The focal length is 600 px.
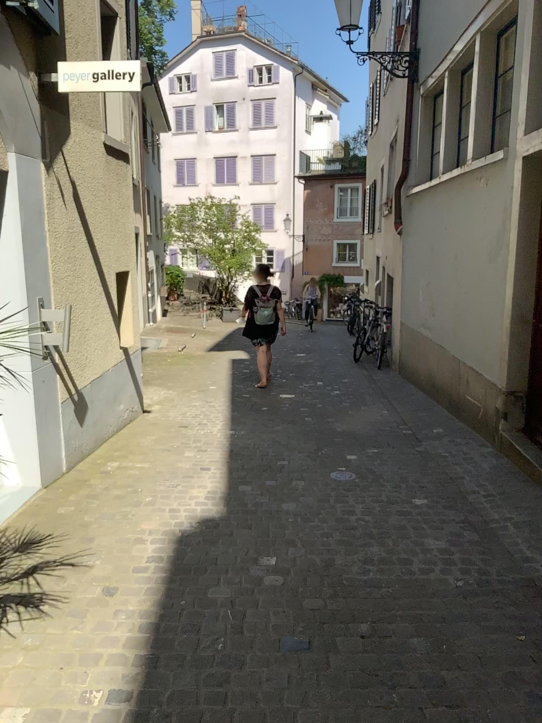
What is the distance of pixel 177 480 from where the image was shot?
4320 mm

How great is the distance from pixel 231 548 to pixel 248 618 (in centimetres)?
68

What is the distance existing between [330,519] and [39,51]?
356 centimetres

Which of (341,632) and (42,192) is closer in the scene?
(341,632)

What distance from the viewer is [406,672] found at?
2.27 m

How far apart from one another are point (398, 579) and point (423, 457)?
6.52ft

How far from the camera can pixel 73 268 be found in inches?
178

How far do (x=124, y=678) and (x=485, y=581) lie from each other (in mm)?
1734

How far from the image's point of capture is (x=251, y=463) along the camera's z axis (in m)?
4.74

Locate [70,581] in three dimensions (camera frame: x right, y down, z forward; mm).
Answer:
(-961, 1060, 2883)

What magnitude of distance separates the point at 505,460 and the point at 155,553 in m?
2.85

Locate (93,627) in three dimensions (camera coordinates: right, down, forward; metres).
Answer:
(-0.75, 1.12, 2.52)

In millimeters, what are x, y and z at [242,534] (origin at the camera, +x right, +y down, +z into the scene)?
(-167, 992, 3439)

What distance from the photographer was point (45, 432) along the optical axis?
412 centimetres

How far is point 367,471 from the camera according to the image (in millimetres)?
4535

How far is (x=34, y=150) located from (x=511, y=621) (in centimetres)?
369

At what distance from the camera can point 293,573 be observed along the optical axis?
2996 mm

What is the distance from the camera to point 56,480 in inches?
169

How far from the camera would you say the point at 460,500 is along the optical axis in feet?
12.9
